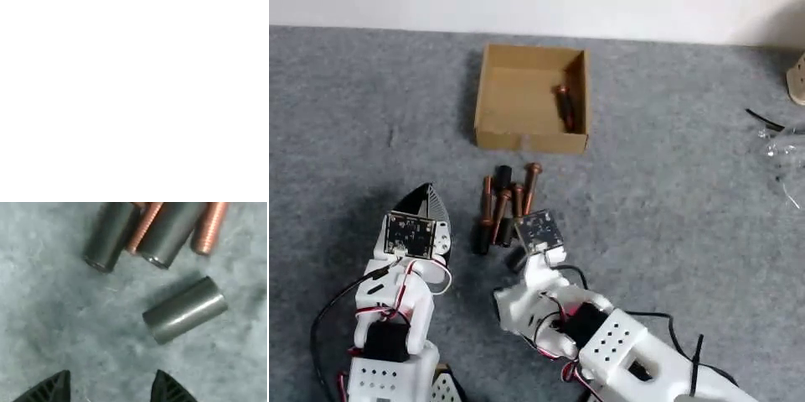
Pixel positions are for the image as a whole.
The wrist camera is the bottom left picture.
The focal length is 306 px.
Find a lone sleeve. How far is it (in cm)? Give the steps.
Location: (184, 310)
Edge pixels: (149, 330), (219, 291)
Size in the image = √((219 - 149)² + (330 - 291)²) = 80 px
Actual size ≈ 3.4 cm
Distance = focal length · actual size / size in the image = 306 · 3.4 / 80 = 13.0 cm
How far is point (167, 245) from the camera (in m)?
0.142
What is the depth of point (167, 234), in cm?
14.2
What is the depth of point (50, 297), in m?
0.174
